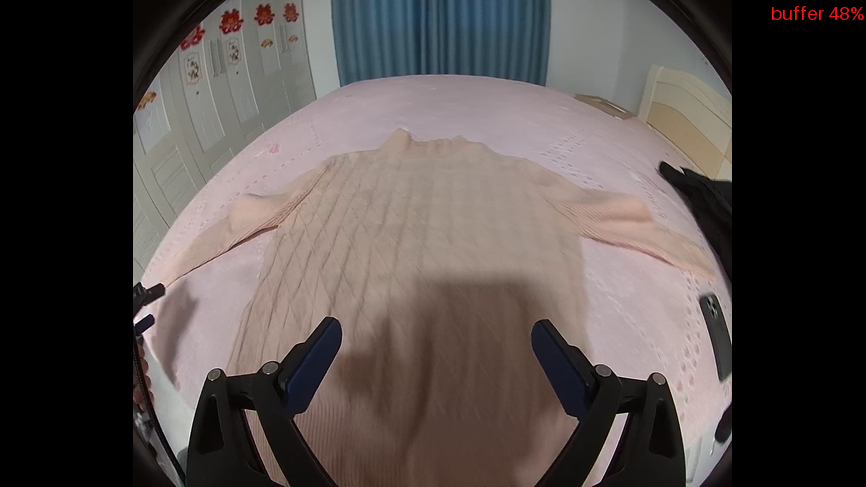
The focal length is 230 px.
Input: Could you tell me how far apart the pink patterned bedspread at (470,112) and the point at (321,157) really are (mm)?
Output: 393
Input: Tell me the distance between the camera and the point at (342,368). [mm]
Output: 144
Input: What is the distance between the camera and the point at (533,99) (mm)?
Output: 714
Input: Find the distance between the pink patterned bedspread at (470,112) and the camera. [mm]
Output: 527
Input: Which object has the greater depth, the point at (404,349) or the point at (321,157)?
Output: point at (321,157)
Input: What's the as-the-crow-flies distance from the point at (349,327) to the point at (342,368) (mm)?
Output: 33
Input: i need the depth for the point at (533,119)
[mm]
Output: 517
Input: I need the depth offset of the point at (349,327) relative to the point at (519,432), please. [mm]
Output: 52
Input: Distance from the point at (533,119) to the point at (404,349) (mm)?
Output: 636
